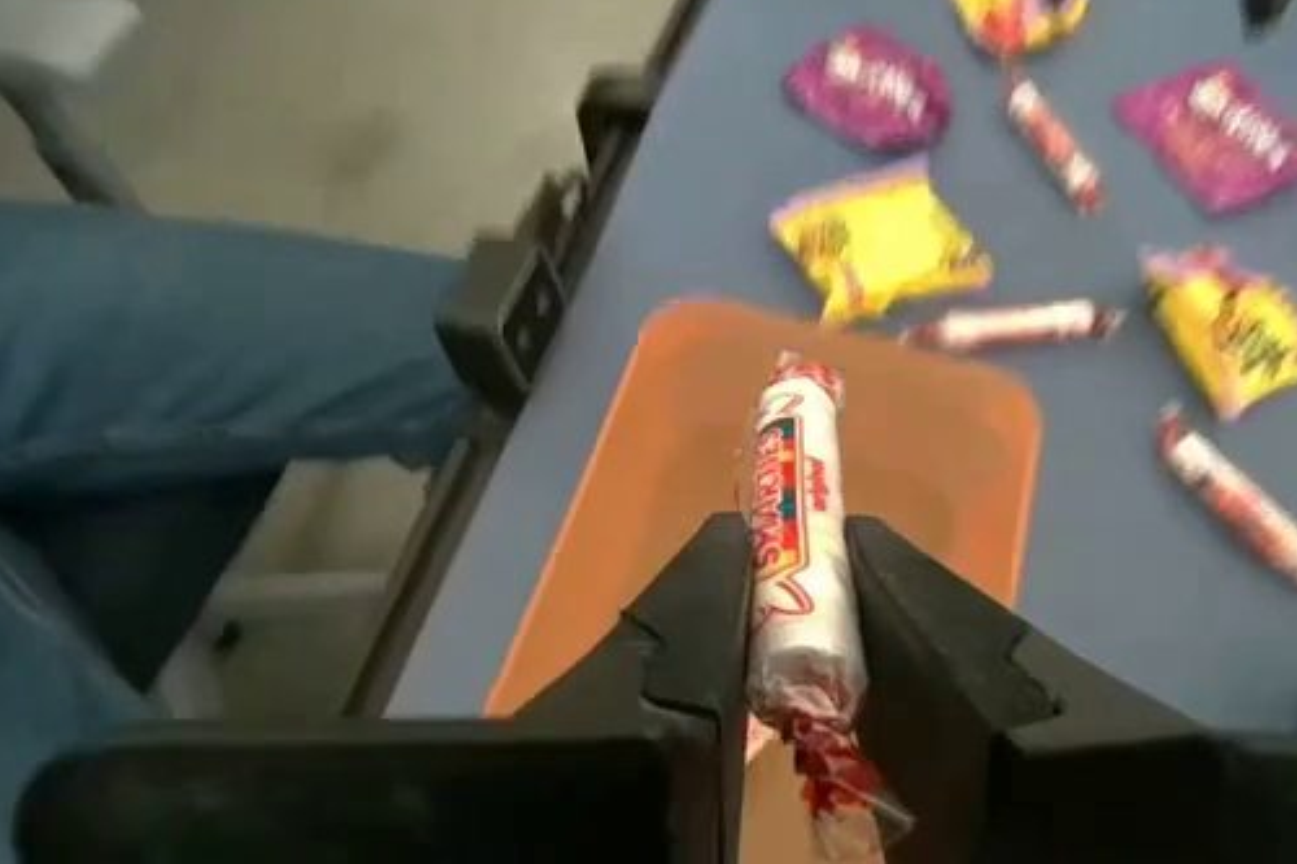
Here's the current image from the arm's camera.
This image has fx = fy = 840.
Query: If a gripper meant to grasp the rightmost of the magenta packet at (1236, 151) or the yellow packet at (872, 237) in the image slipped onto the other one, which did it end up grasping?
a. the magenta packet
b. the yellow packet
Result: b.
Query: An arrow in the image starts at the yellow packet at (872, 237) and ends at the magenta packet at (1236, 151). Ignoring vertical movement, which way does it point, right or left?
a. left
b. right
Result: b.
